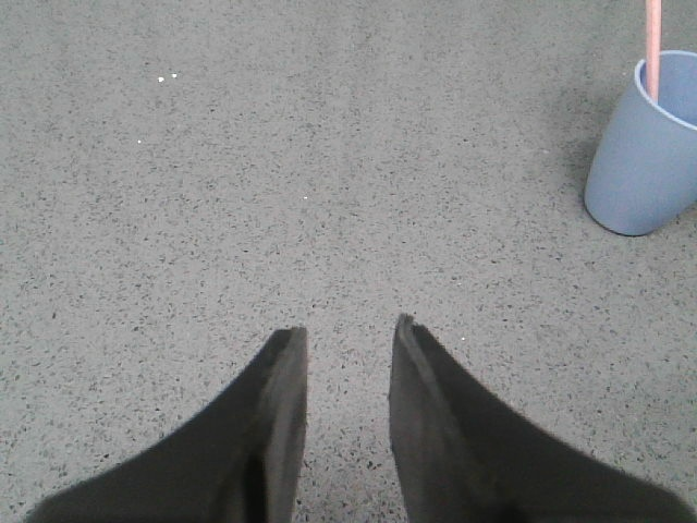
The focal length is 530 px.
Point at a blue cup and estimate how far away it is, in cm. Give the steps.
Position in the image: (643, 179)
Opposite edges: (640, 61), (640, 234)
Size in pixels = 234 − 61 = 173 px
Physical size ≈ 11.6 cm
Distance = focal length × physical size / size in pixels = 530 × 11.6 / 173 = 35.5 cm
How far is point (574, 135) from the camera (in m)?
0.439
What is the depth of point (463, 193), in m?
0.393
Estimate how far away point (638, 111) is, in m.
0.306
